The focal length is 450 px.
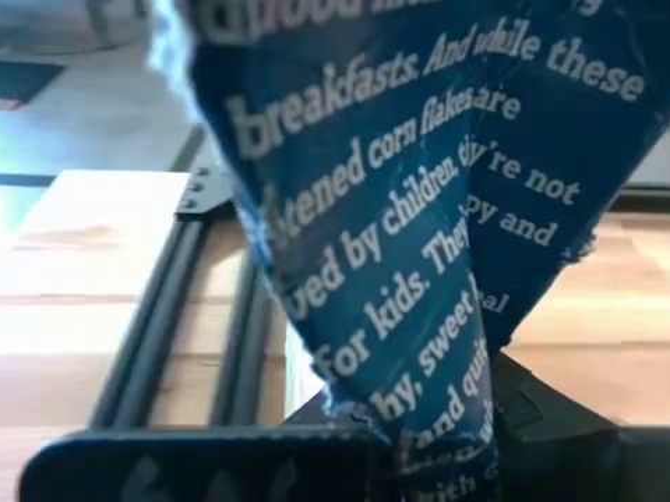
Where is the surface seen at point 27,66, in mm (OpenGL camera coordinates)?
(-1704, 1030, -2694)

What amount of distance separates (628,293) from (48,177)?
2202 mm

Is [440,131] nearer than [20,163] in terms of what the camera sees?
Yes

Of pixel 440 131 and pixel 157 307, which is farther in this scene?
pixel 157 307

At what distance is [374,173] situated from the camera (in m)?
0.060

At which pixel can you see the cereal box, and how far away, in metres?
(448, 398), 0.061 metres

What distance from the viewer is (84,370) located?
266 millimetres

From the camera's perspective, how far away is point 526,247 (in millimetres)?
92

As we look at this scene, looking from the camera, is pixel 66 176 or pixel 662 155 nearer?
pixel 66 176

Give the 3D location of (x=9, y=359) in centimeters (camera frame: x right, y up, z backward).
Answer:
(-18.3, -6.1, -27.2)

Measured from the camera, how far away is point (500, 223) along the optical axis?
0.303 ft

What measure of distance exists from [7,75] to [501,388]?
3234mm

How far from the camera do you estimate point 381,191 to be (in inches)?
2.40

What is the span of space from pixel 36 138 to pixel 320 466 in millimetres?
2553

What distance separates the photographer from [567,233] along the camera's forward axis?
0.088 meters

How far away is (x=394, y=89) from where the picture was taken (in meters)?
0.060

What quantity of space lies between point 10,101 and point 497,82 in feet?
9.608

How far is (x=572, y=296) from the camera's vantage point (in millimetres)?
300
